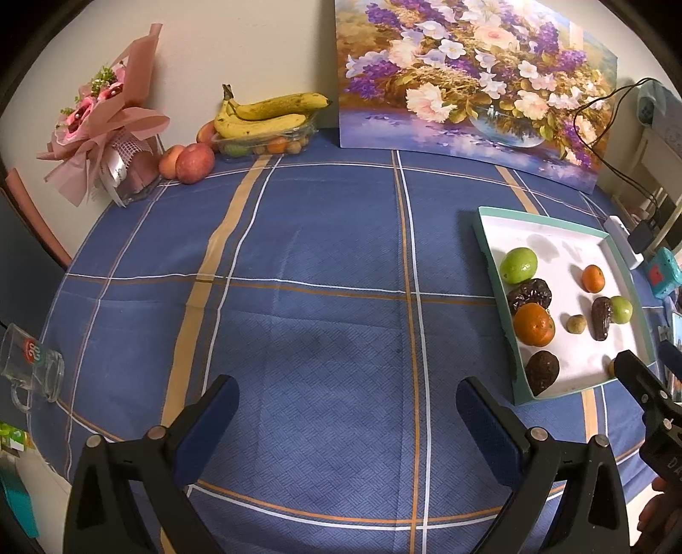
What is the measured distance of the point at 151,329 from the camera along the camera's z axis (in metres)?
0.24

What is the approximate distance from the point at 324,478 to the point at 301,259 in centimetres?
21.4

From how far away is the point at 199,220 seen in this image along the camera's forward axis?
32.1 cm

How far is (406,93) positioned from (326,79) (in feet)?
0.53

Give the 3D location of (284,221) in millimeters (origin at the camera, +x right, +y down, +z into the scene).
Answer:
(-75, -96, 307)

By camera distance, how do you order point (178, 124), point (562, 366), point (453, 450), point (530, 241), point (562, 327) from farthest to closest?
point (178, 124)
point (530, 241)
point (562, 327)
point (562, 366)
point (453, 450)

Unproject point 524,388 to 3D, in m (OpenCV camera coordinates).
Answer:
(0.153, 0.075, 0.175)

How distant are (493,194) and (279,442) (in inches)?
16.60

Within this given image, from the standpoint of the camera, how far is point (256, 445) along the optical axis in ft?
0.60

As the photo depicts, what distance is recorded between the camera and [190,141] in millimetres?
439

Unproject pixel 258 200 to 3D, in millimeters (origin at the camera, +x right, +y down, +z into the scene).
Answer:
(-119, -137, 331)

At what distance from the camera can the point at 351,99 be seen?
0.34 metres

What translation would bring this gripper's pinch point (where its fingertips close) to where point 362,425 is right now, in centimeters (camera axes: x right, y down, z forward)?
(1.5, 6.6, 6.2)

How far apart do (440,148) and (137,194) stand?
591 mm

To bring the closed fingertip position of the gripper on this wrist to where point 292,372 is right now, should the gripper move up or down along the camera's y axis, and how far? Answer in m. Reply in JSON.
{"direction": "down", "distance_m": 0.028}

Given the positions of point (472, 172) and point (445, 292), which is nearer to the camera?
point (445, 292)

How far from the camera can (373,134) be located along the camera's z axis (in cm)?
38.2

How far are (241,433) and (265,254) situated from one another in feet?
0.62

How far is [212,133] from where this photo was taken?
37.0 centimetres

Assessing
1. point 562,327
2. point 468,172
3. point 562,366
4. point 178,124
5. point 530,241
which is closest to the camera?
point 562,366

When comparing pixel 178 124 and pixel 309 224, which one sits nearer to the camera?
pixel 309 224

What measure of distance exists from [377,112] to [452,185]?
0.18 metres

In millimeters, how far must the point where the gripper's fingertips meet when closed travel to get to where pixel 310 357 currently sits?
98

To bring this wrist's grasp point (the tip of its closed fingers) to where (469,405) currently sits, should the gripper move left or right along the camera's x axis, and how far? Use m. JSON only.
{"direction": "right", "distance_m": 0.049}

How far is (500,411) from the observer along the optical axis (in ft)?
0.24

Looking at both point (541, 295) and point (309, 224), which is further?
point (309, 224)

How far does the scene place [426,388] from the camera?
20.6 centimetres
